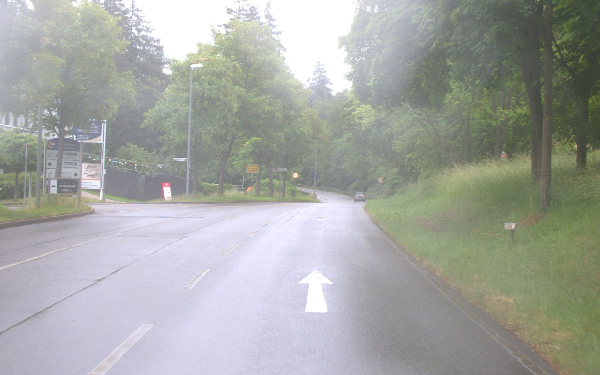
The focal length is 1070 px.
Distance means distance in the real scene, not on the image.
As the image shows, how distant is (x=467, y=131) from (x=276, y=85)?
19828mm

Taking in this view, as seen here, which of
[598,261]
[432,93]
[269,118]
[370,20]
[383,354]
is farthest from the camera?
[269,118]

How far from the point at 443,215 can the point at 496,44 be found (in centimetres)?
1824

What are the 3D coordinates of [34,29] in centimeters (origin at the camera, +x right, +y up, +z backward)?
(-736, 429, -2991)

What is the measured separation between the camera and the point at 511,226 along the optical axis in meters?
25.2

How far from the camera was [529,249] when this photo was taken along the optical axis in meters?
19.5

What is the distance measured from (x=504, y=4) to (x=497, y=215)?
10232 millimetres

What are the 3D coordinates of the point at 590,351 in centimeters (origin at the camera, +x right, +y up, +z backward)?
(244, -139, -893)

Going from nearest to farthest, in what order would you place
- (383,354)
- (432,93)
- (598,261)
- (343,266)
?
(383,354)
(598,261)
(343,266)
(432,93)

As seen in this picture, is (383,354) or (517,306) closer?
(383,354)

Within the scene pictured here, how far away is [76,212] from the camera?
35.8 m

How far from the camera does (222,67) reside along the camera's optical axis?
7137 cm

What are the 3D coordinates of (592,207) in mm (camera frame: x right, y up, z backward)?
(6189, -505, -22524)

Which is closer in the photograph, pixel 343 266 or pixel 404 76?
pixel 343 266

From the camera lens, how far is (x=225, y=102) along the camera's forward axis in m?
70.6

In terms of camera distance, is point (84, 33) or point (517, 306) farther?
point (84, 33)

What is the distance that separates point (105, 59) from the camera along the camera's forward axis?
4480cm

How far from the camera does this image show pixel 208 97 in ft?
231

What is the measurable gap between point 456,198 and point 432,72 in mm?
10409

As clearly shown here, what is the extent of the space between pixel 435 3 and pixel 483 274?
578 inches

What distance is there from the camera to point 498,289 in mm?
13659

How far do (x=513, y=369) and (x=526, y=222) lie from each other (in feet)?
55.5

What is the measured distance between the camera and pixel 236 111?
7203 cm
